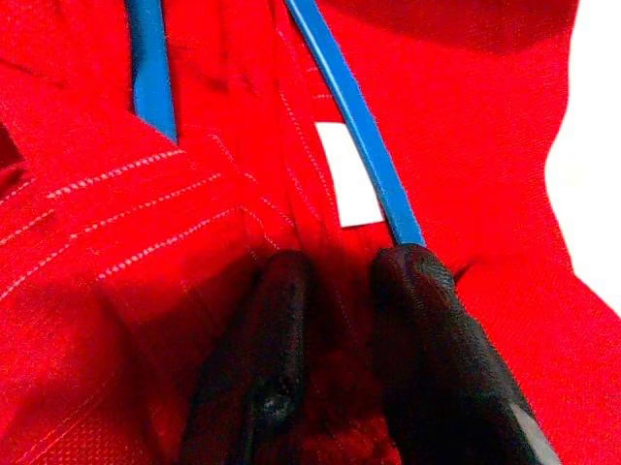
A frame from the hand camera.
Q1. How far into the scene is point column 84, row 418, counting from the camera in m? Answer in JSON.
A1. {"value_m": 0.067}

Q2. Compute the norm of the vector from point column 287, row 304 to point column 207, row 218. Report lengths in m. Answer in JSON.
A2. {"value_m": 0.027}

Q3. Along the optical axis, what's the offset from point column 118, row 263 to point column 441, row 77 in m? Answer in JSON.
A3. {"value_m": 0.059}

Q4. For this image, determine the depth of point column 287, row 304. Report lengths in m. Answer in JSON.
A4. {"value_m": 0.073}

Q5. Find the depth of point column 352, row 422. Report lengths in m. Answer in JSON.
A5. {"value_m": 0.088}

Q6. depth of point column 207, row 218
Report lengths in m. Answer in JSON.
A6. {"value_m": 0.086}

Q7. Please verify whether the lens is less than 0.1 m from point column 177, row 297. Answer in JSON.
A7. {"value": true}

